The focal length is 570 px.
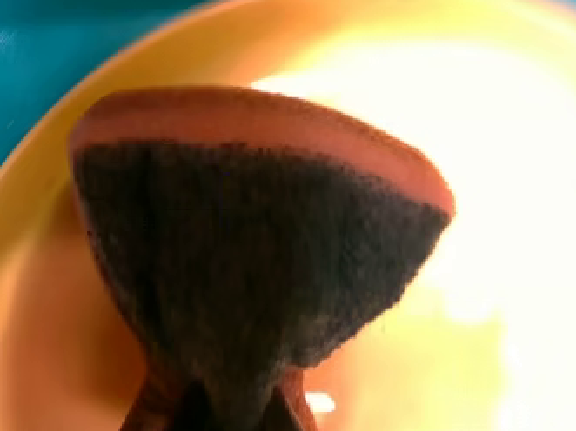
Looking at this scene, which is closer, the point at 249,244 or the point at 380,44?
the point at 249,244

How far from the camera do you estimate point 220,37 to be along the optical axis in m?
0.12

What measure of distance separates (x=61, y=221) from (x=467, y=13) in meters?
0.10

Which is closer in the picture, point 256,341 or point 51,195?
point 256,341

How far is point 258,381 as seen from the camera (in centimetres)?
8.5

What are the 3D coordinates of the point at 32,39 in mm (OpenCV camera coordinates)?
(-55, -38, 116)

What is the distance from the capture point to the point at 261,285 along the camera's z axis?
9.0 cm

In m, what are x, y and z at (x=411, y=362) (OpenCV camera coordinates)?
(0.031, 0.037, 0.146)

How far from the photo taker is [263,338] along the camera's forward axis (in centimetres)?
8.8

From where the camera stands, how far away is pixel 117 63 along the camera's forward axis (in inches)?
4.62

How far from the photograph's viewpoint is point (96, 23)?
0.12 meters

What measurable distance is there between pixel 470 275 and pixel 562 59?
0.06m

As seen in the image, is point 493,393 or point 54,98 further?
point 493,393

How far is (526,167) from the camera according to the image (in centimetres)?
14.3

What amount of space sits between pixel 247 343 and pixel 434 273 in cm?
7.0

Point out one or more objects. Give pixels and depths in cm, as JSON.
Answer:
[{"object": "folded sponge", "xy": [256, 245], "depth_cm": 9.1}]

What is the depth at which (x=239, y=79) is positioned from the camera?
0.414 feet

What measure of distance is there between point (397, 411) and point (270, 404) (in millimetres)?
75
